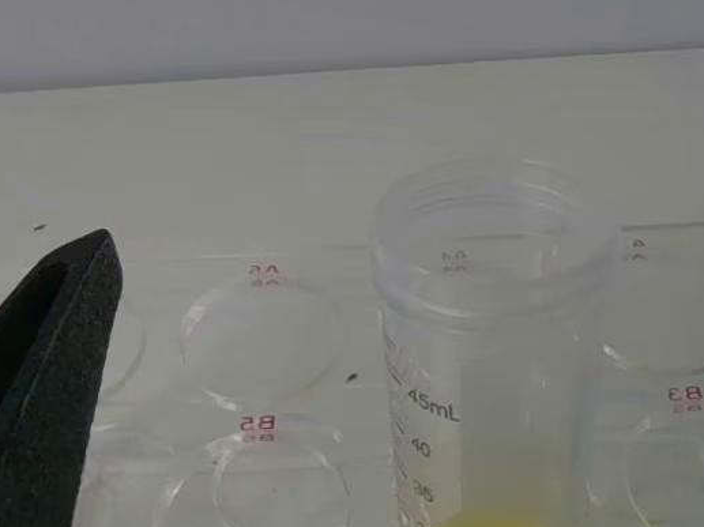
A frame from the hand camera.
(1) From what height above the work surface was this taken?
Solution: 19.9 centimeters
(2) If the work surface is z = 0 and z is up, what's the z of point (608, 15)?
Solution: 1.7 centimeters
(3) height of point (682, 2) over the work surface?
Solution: 2.1 centimeters
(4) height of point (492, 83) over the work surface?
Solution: 0.0 centimeters
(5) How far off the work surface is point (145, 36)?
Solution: 1.9 centimeters
